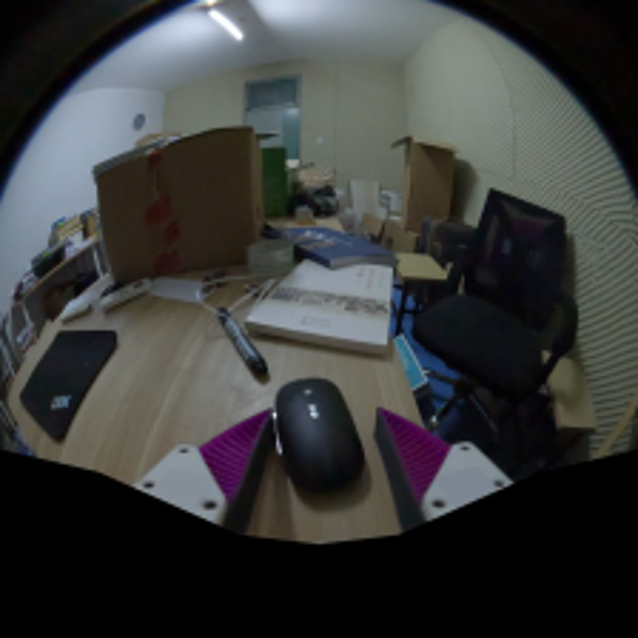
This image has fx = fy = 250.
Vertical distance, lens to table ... 0.183 m
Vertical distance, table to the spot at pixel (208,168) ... 0.219 m
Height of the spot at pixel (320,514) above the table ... 0.000 m
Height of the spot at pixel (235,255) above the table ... 0.020 m
